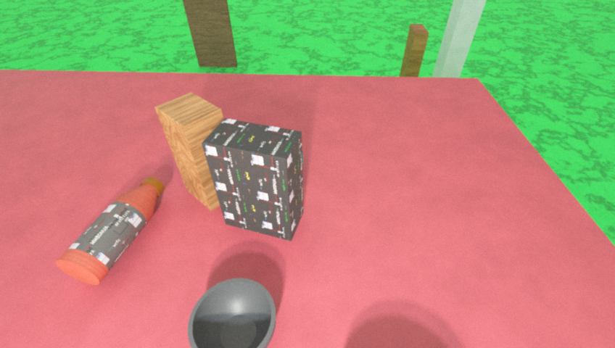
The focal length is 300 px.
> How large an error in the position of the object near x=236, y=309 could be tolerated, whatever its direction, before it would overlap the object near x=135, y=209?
0.130 m
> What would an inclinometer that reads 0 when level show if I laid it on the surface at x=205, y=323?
59°
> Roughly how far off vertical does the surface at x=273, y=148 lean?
90°
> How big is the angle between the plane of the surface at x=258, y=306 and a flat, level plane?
52°
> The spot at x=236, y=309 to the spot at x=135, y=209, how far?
0.185 m
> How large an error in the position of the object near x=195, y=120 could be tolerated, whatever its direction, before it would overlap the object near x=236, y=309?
0.139 m
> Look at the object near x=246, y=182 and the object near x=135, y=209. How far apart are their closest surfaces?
0.097 m
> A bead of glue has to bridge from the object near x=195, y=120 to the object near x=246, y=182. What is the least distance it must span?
0.013 m
